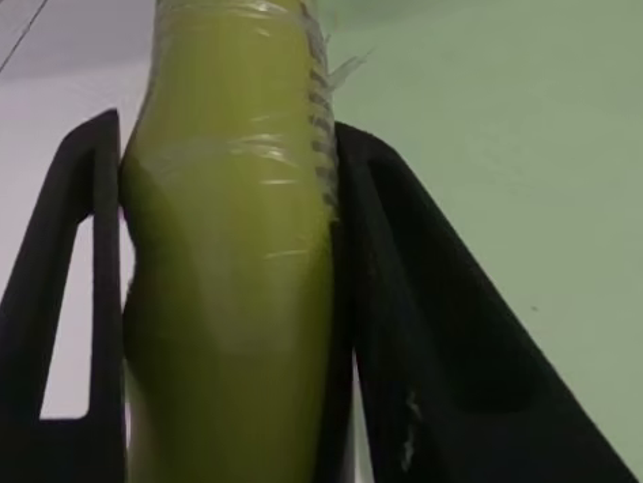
estimated 3D distance, the point at 577,369 to the brush at 229,227 ... 32.3 centimetres
the point at 577,369 to the point at 583,467 depth separation ... 32.1 centimetres
the brush at 229,227 distance from viewpoint ... 10.3 centimetres
distance the point at 271,363 to the point at 559,480 ... 3.5 centimetres
